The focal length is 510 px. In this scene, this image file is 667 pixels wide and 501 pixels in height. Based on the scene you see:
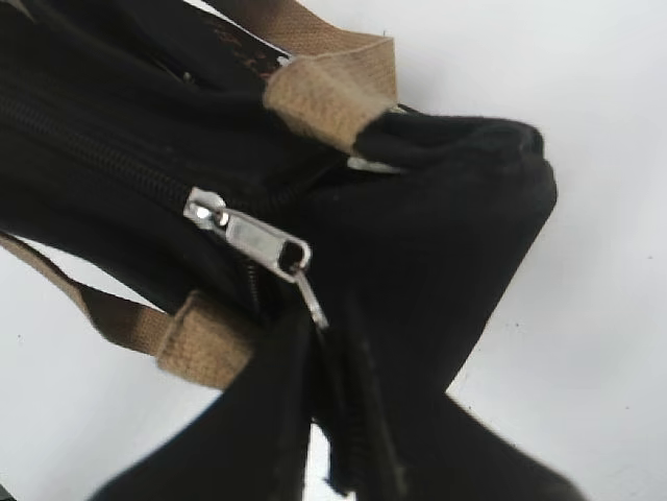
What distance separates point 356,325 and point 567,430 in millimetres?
229

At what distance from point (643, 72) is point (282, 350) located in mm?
269

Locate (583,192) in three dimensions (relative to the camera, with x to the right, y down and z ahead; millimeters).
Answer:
(133, -21, 278)

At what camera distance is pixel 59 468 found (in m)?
0.36

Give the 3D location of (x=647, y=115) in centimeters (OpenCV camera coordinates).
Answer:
(16.3, -6.1, 27.0)

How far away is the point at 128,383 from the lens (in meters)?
0.35

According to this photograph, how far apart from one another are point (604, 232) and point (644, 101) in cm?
7.1

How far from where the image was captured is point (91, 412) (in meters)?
0.36

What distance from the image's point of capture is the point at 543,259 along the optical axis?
0.28 metres

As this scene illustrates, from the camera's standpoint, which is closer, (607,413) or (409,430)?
(409,430)

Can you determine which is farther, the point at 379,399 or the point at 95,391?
the point at 95,391

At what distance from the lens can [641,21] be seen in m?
0.27

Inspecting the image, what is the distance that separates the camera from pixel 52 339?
1.216ft

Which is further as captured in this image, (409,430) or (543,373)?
(543,373)

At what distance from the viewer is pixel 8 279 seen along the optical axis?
383 millimetres

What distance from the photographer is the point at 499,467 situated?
6.0cm

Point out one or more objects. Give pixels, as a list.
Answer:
- silver slider (251, 236)

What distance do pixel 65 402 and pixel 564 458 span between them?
1.070 feet
